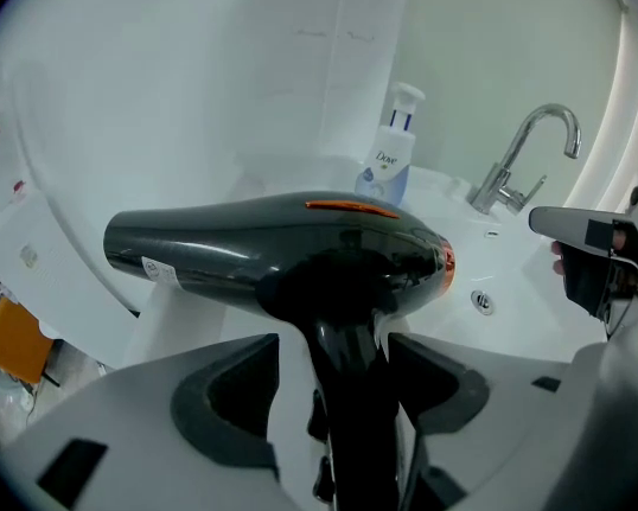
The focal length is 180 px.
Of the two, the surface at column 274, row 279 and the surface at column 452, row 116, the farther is the surface at column 452, row 116.
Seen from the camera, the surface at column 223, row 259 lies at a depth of 3 inches.
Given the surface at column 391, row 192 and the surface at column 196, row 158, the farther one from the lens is the surface at column 196, row 158.
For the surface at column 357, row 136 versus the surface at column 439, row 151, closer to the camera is the surface at column 357, row 136.
